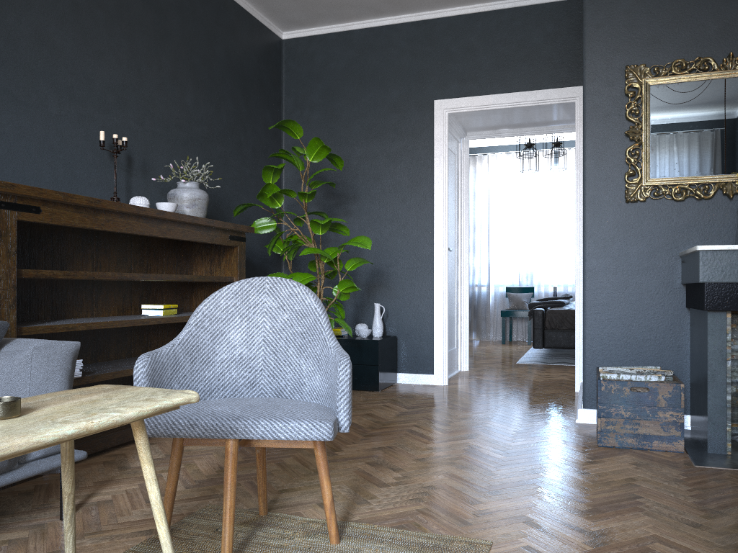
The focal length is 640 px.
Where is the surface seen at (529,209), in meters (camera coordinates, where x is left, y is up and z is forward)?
(-2.33, 1.13, 9.30)

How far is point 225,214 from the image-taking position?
4717 mm

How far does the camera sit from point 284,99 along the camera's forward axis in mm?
5578

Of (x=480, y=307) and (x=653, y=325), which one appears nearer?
(x=653, y=325)

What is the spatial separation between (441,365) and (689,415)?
197cm

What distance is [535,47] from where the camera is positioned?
192 inches

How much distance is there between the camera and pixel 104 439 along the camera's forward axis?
295 centimetres

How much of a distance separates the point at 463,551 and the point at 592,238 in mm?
2326

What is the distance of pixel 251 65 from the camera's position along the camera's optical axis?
5.07 metres

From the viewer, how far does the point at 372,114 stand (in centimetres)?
531

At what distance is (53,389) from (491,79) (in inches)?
159

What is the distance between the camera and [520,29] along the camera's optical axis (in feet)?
16.2

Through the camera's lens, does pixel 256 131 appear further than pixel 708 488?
Yes

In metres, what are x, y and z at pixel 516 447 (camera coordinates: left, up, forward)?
(-0.71, -0.78, 3.10)

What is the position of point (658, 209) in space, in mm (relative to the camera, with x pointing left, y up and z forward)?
(-1612, 432, 3560)

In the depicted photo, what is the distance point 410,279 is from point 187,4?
2.57 meters

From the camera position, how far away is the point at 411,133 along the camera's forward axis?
5200mm

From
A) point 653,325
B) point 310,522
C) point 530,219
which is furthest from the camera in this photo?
point 530,219

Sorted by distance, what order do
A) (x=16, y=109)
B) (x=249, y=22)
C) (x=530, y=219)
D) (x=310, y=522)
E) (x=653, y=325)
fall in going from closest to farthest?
1. (x=310, y=522)
2. (x=16, y=109)
3. (x=653, y=325)
4. (x=249, y=22)
5. (x=530, y=219)

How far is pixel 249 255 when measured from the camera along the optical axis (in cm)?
504

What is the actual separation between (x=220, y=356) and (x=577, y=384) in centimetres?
338

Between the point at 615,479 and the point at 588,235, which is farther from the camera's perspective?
the point at 588,235

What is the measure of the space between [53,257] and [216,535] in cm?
183
